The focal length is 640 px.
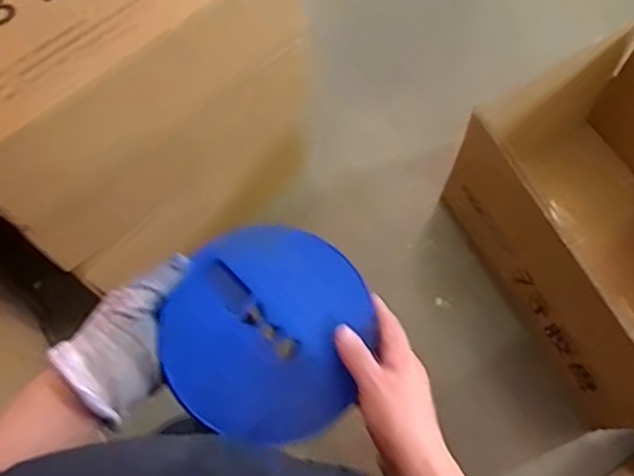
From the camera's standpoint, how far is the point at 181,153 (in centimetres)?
110.6

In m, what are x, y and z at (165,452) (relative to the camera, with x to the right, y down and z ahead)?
(-0.094, 0.134, 0.400)

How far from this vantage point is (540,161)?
1608mm

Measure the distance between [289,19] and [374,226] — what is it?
60.8 centimetres

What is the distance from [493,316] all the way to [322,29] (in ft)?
3.687

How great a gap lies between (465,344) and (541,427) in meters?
0.235

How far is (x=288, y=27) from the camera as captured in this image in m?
1.028

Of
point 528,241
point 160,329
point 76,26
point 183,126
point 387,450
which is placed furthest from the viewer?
point 528,241

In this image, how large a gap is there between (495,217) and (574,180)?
1.557ft

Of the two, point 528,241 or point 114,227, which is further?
point 528,241

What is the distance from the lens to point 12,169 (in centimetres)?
85.5

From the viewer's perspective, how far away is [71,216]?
3.325 feet

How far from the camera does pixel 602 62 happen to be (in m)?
1.310

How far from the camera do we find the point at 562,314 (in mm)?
1321

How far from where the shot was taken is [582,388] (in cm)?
133.7

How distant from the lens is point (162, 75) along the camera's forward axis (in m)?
0.918

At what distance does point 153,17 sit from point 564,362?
1045mm

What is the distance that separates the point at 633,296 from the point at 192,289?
132.1cm

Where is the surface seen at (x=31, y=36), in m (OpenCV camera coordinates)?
(-0.388, -0.274, 0.872)

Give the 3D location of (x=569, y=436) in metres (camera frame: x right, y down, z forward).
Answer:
(0.542, 0.425, 1.375)

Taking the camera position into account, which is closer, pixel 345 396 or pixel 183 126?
pixel 345 396

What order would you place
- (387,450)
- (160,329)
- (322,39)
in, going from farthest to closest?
(322,39) → (160,329) → (387,450)

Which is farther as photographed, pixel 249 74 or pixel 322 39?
pixel 322 39
